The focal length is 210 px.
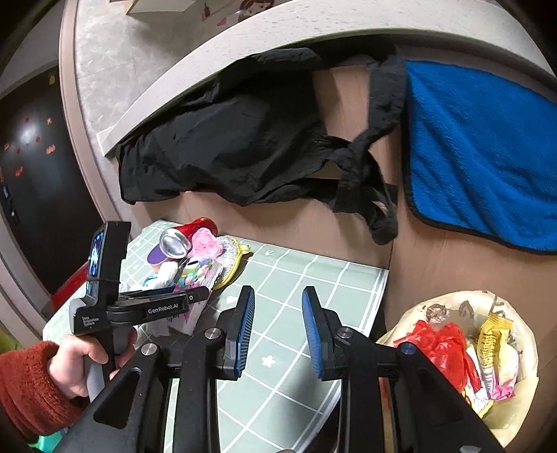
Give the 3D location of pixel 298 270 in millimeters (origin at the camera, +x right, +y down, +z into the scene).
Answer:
(30, 49, 300)

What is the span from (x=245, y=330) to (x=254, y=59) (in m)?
0.215

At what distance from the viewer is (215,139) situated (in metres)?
0.258

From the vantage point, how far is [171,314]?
18.3 cm

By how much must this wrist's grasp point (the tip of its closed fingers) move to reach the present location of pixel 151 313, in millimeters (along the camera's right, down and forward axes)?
(-116, 34, 34)

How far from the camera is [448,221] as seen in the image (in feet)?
0.564

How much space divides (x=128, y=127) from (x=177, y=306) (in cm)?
47.8

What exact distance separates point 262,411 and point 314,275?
0.606 ft

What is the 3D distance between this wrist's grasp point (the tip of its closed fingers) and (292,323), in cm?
12.6

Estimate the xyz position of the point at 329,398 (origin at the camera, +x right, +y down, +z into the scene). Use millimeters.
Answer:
(49, 153, 155)

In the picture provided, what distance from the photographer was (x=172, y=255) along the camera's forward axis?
13.02 inches

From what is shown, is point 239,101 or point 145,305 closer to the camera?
point 145,305

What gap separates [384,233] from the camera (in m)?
0.171

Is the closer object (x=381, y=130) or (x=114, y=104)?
(x=381, y=130)

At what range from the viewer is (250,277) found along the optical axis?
0.313 metres

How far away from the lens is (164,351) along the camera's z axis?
69mm

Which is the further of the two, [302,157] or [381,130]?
[302,157]

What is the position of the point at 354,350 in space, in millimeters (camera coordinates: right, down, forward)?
(29, 42, 67)

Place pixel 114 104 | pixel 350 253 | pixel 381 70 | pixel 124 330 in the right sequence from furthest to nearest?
pixel 114 104, pixel 350 253, pixel 124 330, pixel 381 70

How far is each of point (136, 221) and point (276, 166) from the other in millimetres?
833

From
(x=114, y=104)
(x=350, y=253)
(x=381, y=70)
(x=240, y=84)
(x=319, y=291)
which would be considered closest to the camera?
(x=381, y=70)

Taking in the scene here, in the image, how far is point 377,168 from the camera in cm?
16.3

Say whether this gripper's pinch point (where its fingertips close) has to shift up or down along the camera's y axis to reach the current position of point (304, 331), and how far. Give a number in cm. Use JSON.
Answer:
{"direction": "down", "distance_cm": 7.0}

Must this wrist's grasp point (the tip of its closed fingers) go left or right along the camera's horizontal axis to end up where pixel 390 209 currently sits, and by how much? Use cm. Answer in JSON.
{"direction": "right", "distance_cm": 9.6}

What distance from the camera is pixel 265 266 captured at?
0.325 m

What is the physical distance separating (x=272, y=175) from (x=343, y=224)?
0.111 meters

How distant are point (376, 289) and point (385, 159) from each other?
152 mm
